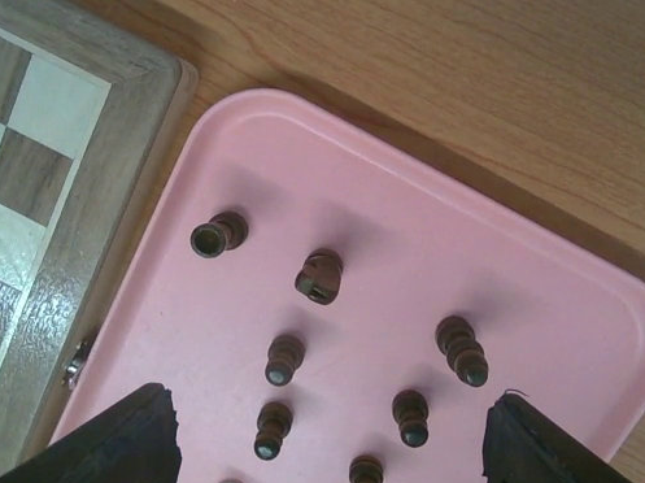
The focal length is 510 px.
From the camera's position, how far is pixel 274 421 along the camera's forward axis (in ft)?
0.742

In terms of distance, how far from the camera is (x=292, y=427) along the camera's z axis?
0.777 ft

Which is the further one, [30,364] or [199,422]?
[199,422]

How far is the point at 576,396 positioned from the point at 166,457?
196 millimetres

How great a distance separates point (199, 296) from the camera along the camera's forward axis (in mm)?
229

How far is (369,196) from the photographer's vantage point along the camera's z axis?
215mm

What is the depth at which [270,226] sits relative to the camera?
0.221 meters

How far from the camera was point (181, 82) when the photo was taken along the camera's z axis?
0.648 ft

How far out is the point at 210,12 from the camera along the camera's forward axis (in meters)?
0.211

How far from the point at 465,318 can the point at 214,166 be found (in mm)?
127

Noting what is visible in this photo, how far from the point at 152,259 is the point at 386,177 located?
0.352 feet

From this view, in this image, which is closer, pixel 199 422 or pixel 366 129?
pixel 366 129

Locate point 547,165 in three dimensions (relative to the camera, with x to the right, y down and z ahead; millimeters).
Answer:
(94, -32, 210)

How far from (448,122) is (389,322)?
89 millimetres

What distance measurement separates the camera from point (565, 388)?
22.3 centimetres

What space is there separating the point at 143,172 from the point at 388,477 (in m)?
0.175

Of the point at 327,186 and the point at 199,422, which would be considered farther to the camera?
the point at 199,422

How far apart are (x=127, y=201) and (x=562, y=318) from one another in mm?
189

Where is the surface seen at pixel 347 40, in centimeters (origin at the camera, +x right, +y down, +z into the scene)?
(1.0, -8.3, 20.8)

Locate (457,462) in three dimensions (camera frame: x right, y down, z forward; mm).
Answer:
(62, 102, 233)

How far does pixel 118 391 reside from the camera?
239 millimetres
